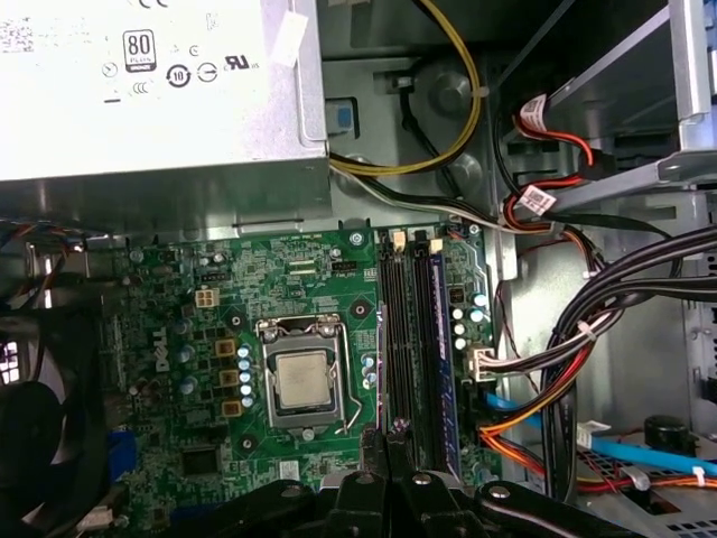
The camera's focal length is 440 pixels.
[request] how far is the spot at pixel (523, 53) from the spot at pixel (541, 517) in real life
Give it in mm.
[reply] approx 232 millimetres
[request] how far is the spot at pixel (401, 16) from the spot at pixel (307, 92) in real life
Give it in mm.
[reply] approx 137 millimetres
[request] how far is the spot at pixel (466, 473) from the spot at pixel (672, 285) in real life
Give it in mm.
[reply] approx 158 millimetres
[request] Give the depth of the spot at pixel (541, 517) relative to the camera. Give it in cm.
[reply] Roughly 9 centimetres.
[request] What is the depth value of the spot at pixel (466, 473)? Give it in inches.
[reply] Close to 11 inches.
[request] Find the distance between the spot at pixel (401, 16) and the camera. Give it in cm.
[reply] 23 centimetres, roughly.
